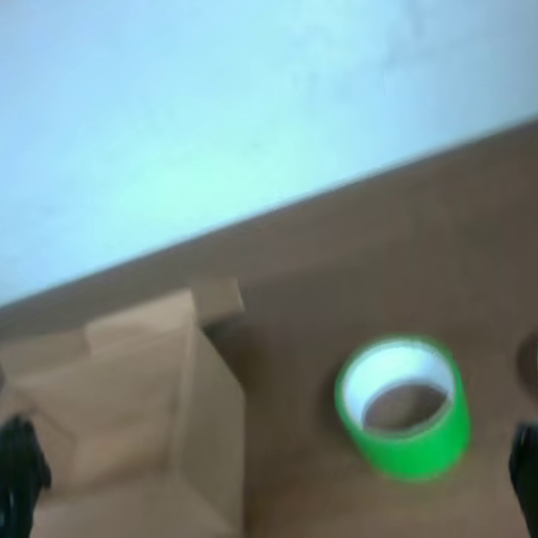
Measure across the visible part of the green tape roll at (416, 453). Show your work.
Actual size: about 10.2 cm
Opposite edges: (381, 339), (427, 478)
Size in pixels = sqrt((427 - 381)^2 + (478 - 339)^2) = 146 px
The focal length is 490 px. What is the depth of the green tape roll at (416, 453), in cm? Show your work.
Depth = focal length * actual size / size in pixels = 490 * 10.2 / 146 = 34.2 cm
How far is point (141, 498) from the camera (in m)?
0.29
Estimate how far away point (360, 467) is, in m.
0.36
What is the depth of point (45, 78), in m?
0.57
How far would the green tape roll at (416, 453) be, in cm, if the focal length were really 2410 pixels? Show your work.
Depth = focal length * actual size / size in pixels = 2410 * 10.2 / 146 = 168.4 cm
